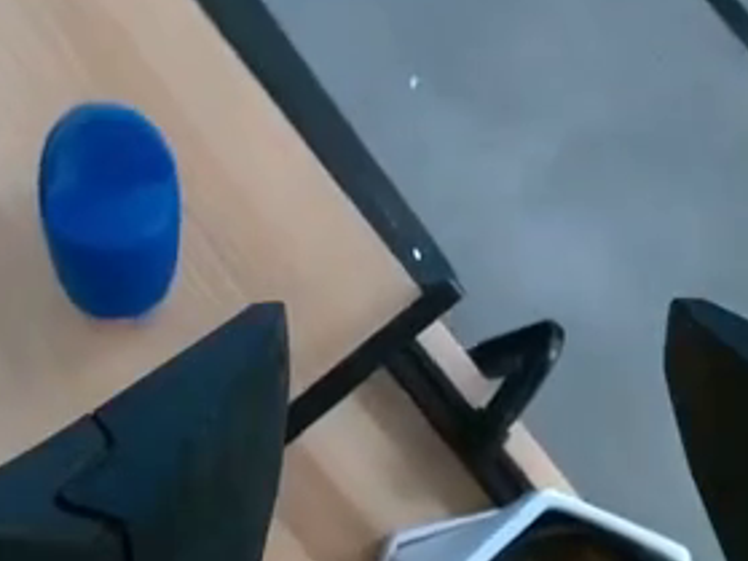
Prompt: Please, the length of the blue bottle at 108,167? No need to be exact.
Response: 6 cm

